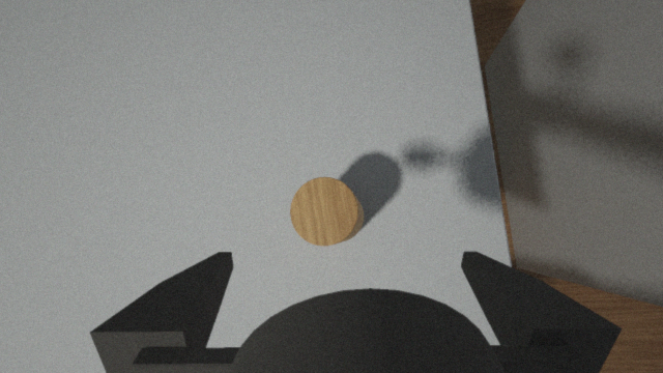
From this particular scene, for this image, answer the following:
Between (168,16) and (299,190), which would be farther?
(168,16)

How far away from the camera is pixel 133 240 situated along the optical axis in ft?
1.184

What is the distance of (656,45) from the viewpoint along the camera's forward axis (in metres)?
0.501

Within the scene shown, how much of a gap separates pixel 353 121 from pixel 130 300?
322mm

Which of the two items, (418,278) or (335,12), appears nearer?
(418,278)

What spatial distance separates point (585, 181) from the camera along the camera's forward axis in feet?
2.297

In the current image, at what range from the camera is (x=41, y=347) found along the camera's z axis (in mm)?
360

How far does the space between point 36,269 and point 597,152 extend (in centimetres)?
97.5

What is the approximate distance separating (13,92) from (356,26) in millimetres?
465

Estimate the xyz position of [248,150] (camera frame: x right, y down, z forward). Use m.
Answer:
(-0.095, -0.041, 0.355)

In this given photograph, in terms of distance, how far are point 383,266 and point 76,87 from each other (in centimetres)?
44.8

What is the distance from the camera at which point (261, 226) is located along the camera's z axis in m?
0.340

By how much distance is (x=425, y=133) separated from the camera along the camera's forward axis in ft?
1.072

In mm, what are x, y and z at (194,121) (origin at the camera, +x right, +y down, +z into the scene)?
(-164, -77, 371)

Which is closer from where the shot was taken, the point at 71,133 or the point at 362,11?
the point at 362,11

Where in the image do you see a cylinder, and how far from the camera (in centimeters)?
[325, 211], 24.3 centimeters

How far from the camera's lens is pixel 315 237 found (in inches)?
9.49

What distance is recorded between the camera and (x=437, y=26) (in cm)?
34.1
